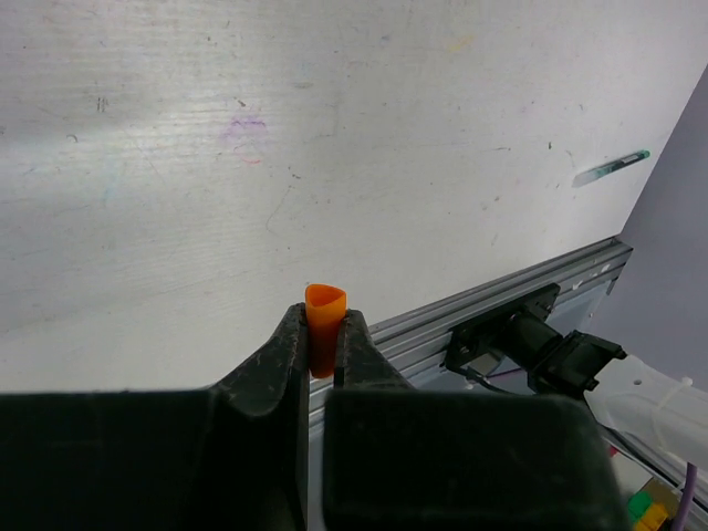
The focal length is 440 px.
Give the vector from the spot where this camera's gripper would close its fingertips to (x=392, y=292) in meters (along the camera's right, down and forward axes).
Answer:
(0.047, 0.004, 0.241)

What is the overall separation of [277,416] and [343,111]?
23.4 cm

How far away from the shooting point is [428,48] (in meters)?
0.274

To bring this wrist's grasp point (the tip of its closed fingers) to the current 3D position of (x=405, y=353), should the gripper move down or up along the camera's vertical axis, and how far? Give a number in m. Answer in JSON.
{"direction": "down", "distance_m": 0.073}

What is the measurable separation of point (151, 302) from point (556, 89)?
14.35 inches

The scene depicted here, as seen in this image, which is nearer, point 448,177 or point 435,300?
point 448,177

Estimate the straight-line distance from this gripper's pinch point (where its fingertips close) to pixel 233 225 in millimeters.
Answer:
136

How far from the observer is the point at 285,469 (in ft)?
0.227

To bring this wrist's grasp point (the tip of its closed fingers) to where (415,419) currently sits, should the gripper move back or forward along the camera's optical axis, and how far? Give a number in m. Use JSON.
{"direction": "back", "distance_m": 0.117}

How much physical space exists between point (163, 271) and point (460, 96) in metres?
0.236

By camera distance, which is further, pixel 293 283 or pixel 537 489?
pixel 293 283

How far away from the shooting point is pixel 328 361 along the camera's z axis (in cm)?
12.7

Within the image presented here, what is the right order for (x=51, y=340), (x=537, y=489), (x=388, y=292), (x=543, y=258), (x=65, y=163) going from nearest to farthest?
(x=537, y=489)
(x=65, y=163)
(x=51, y=340)
(x=388, y=292)
(x=543, y=258)

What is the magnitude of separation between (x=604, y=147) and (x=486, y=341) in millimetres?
258

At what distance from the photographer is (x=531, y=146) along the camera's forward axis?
395 mm

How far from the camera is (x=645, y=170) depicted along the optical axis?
56.7 cm

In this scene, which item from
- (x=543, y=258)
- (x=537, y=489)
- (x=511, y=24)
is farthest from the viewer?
(x=543, y=258)

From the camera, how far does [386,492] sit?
0.030m

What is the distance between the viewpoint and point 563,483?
0.098ft

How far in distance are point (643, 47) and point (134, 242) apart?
0.480 metres

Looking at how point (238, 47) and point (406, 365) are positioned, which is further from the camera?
point (406, 365)

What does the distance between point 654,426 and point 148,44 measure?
464 millimetres

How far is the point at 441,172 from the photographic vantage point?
344 mm

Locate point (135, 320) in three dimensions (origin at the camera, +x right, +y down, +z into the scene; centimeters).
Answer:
(-12.6, 3.0, 25.8)

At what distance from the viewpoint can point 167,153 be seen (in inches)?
8.63

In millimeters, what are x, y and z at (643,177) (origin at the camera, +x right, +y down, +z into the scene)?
(399, -124, 576)

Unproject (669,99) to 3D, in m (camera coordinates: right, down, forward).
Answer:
(0.376, -0.198, 0.498)
